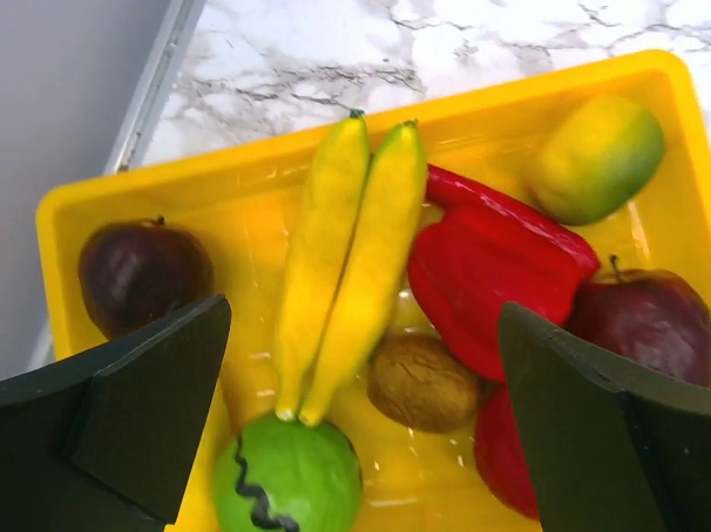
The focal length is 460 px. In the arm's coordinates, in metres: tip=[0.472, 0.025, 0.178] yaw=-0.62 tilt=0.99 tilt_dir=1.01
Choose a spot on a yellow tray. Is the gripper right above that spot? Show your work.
Yellow tray: at (232, 195)
Where the gripper would land: (386, 311)
Error right in the picture ≈ -0.103 m
Error up in the picture ≈ 0.076 m
Picture right, in the arm's axes = (cos(yaw), sin(yaw)) = (cos(-0.62), sin(-0.62)) = (0.814, -0.581)
Picture up, in the arm's axes = (-sin(yaw), cos(yaw)) = (0.581, 0.814)
Move = error right · picture right + error up · picture up = -0.103 · (0.814, -0.581) + 0.076 · (0.581, 0.814) = (-0.040, 0.122) m
Goal = tip + move = (0.472, 0.025) + (-0.040, 0.122) = (0.432, 0.147) m
Length of the move = √((-0.040)² + 0.122²) = 0.128 m
Lined up (within 0.02 m)? 0.128 ≥ 0.02, so no
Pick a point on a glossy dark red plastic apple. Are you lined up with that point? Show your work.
Glossy dark red plastic apple: at (142, 268)
Where the gripper would land: (386, 311)
Error right in the picture ≈ -0.131 m
Error up in the picture ≈ 0.023 m
Picture right, in the arm's axes = (cos(yaw), sin(yaw)) = (cos(-0.62), sin(-0.62)) = (0.814, -0.581)
Picture up, in the arm's axes = (-sin(yaw), cos(yaw)) = (0.581, 0.814)
Move = error right · picture right + error up · picture up = -0.131 · (0.814, -0.581) + 0.023 · (0.581, 0.814) = (-0.093, 0.095) m
Goal = tip + move = (0.472, 0.025) + (-0.093, 0.095) = (0.379, 0.120) m
Length of the move = √((-0.093)² + 0.095²) = 0.133 m
Lined up (within 0.02 m)? 0.133 ≥ 0.02, so no
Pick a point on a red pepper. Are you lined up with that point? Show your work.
Red pepper: at (499, 452)
Where the gripper would land: (386, 311)
Error right in the picture ≈ 0.059 m
Error up in the picture ≈ -0.072 m
Picture right, in the arm's axes = (cos(yaw), sin(yaw)) = (cos(-0.62), sin(-0.62)) = (0.814, -0.581)
Picture up, in the arm's axes = (-sin(yaw), cos(yaw)) = (0.581, 0.814)
Move = error right · picture right + error up · picture up = 0.059 · (0.814, -0.581) + (-0.072) · (0.581, 0.814) = (0.006, -0.093) m
Goal = tip + move = (0.472, 0.025) + (0.006, -0.093) = (0.478, -0.068) m
Length of the move = √(0.006² + (-0.093)²) = 0.093 m
Lined up (within 0.02 m)? 0.093 ≥ 0.02, so no
